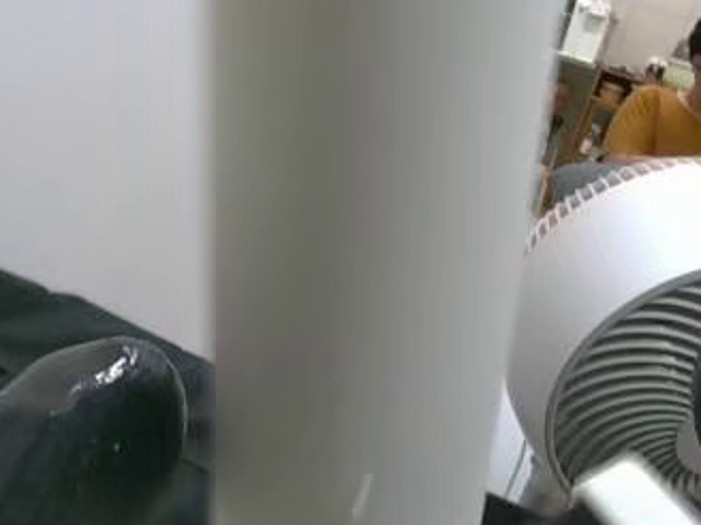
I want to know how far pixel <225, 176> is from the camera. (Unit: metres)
0.080 m
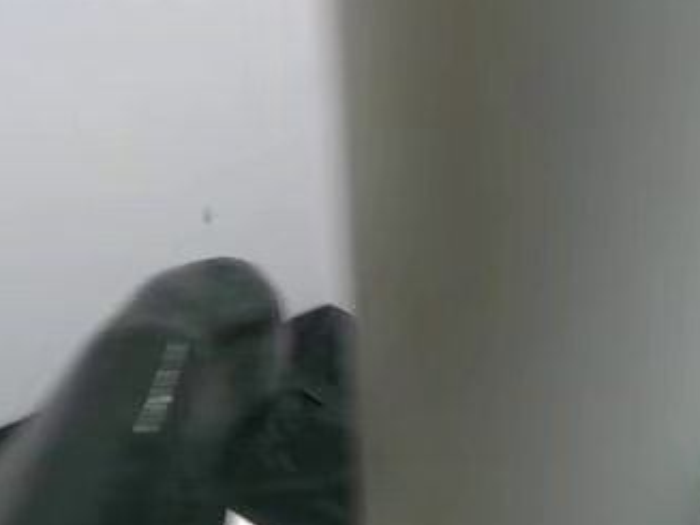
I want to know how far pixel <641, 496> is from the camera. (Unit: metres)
0.065 m
